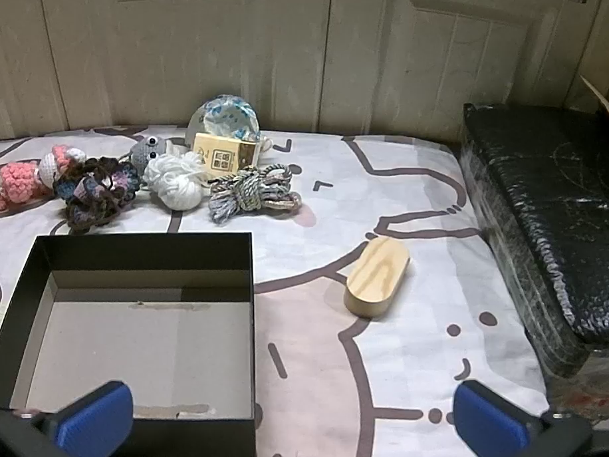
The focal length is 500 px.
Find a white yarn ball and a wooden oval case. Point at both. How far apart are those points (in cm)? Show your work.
White yarn ball: pixel (173, 180), depth ≈ 50.8 cm
Wooden oval case: pixel (376, 277), depth ≈ 45.0 cm
Difference across the image ≈ 22.7 cm
Depth difference = 50.8 - 45.0 = 5.8 cm
Distance = sqrt(difference across the image^2 + depth difference^2) = sqrt(22.7^2 + 5.8^2) = 23.4 cm
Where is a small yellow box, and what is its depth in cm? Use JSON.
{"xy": [219, 153], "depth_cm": 54.3}
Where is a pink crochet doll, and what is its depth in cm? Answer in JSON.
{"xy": [20, 180], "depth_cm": 49.5}
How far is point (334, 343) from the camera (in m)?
0.422
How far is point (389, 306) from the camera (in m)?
0.456
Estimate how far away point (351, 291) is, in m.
0.438
